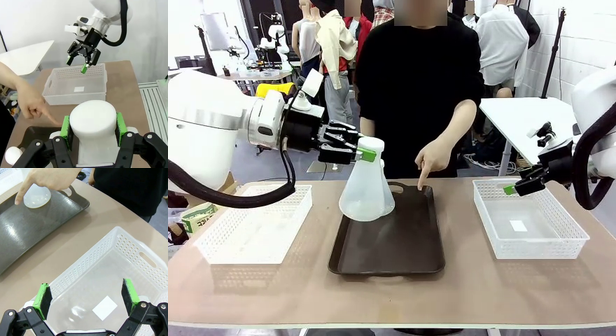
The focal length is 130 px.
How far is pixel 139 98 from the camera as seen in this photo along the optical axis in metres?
0.546

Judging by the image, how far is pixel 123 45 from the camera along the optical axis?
1.358 meters

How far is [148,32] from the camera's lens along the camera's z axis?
1.213 metres

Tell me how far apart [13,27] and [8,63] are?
21.89 inches

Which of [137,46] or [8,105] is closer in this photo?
[137,46]

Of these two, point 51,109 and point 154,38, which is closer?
point 51,109

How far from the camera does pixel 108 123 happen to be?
12.7 cm

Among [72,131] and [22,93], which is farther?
[22,93]

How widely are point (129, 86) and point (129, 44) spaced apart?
0.894 m

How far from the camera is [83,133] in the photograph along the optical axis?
12.5 cm

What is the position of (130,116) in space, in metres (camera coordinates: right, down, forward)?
(0.183, 0.131, 0.489)

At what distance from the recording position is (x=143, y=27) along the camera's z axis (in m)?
1.189

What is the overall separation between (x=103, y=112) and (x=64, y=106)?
1.549 ft

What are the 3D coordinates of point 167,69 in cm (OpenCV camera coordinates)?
(106.7, -18.3, 145.5)

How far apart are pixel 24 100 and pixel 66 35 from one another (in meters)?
1.140

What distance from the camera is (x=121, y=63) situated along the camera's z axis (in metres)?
0.764

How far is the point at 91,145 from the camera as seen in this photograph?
5.17 inches

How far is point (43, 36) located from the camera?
55.59 inches

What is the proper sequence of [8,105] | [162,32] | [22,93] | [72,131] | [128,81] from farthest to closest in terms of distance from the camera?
[8,105] > [162,32] > [128,81] > [22,93] > [72,131]

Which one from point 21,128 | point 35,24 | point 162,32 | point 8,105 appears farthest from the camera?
point 8,105

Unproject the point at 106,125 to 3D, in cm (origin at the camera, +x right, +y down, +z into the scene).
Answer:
(2.3, 4.1, 12.5)

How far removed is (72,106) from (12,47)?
1442 millimetres

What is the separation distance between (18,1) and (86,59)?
1309mm
